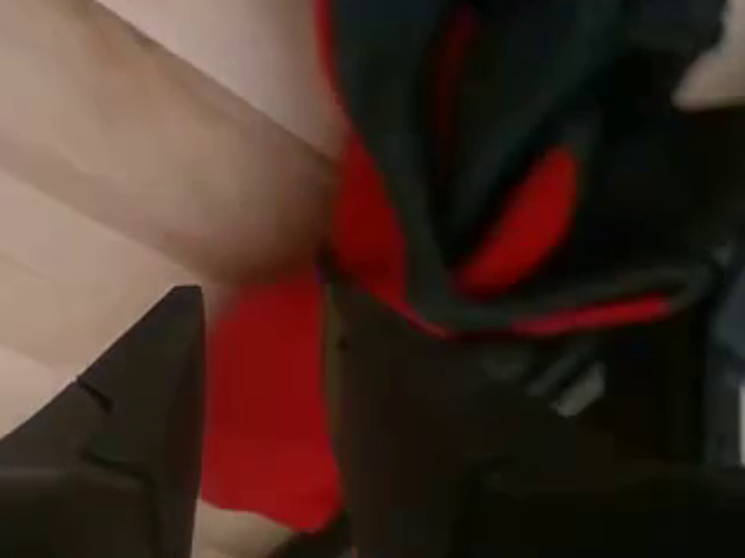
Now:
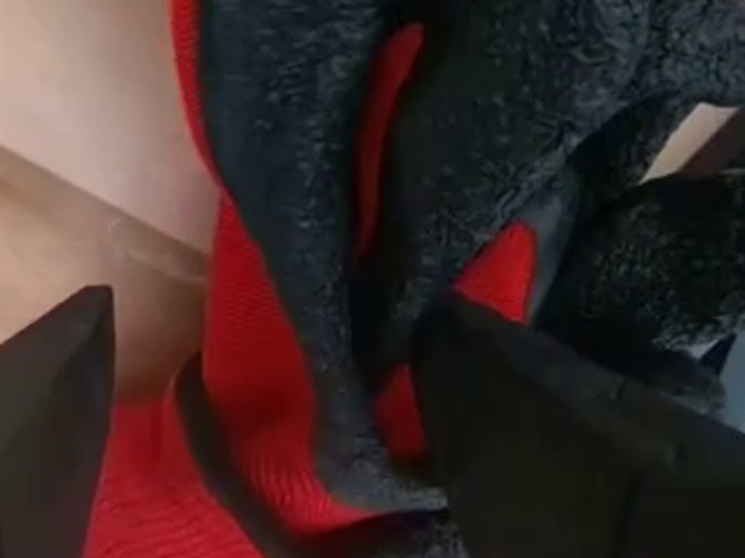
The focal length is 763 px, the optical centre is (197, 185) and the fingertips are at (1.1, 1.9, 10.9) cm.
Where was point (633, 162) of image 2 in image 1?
[646, 98]
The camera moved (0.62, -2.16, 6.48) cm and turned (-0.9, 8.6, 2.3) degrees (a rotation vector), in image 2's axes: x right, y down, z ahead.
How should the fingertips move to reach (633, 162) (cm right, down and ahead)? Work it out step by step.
Match in image 1: (646, 98)
Lens distortion: small
Without the rotation = (646, 98) rotated by (0.9, -8.6, -2.3) degrees = (500, 78)
Disparity in x = 500 − 633 = -133 px
Pixels from centre = 500 − 197 = 303 px
Depth = (focal length × move right − pixels from centre × move ahead) / disparity = (763 × 0.62 − 303 × 6.48) / (-133) = (473.06 − 1963.44) / (-133) = -1490.38 / (-133) = 11.2 cm
Right of the camera = (x − centre x) × depth / focal length = (633 − 197) × 11.2 / 763 = 6.4 cm
Down from the camera = (y − centre y) × depth / focal length = (162 − 185) × 11.2 / 763 = -0.3 cm
From the fingertips = (right, down, depth) − fingertips = (6.4, -0.3, 11.2) − (1.1, 1.9, 10.9) = (5.3, -2.2, 0.3) cm
Is that point where the fingertips would close? no
